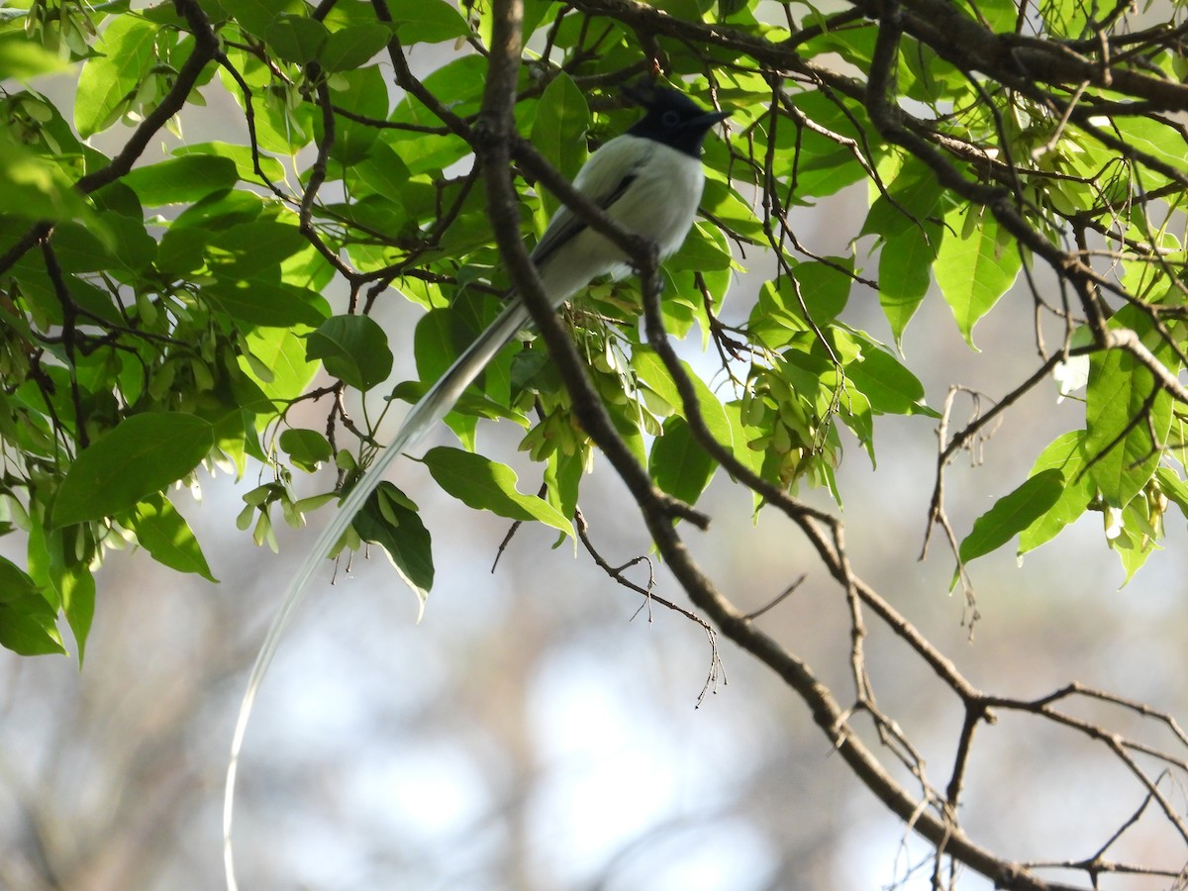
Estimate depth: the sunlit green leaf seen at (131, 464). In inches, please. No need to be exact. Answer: 27 inches, roughly.
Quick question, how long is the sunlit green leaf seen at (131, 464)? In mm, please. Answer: Roughly 69 millimetres.
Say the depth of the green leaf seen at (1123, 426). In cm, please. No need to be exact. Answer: Looks like 71 centimetres.
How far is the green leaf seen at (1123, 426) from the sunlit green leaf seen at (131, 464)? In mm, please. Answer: I'd say 401 millimetres.
